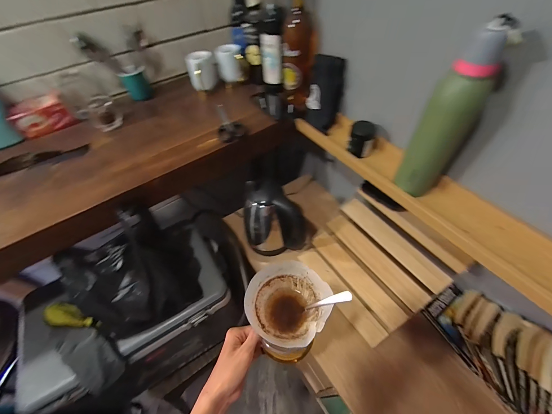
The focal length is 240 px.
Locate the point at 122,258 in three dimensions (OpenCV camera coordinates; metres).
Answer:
(-0.338, 0.114, 0.537)

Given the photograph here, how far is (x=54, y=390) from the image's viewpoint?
52.4 centimetres

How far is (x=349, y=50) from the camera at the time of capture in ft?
2.18

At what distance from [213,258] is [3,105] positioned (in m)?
0.66

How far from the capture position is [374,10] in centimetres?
61.8

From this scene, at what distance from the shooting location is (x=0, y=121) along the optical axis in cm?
62.7

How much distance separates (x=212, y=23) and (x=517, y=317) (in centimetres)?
112.8

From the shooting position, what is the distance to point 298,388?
1136 millimetres

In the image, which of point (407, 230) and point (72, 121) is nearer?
point (407, 230)

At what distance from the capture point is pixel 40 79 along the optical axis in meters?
0.62

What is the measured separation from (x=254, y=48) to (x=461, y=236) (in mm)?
708

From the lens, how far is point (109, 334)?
0.57 m

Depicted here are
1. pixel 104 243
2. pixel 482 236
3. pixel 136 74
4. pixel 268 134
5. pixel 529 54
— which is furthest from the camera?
pixel 268 134

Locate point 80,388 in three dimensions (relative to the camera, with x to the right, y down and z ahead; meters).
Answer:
(-0.428, 0.397, 0.535)

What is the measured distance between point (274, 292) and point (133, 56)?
2.457 ft

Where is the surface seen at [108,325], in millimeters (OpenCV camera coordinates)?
(-389, 276, 567)

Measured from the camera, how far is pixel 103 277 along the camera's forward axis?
20.93 inches

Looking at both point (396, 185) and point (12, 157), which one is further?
point (12, 157)

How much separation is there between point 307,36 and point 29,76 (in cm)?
69.4

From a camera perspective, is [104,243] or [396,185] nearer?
[396,185]

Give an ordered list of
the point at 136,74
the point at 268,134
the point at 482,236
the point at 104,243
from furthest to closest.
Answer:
the point at 268,134, the point at 136,74, the point at 104,243, the point at 482,236

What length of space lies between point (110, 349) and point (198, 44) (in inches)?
36.42

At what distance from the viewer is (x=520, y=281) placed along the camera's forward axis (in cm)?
39.8
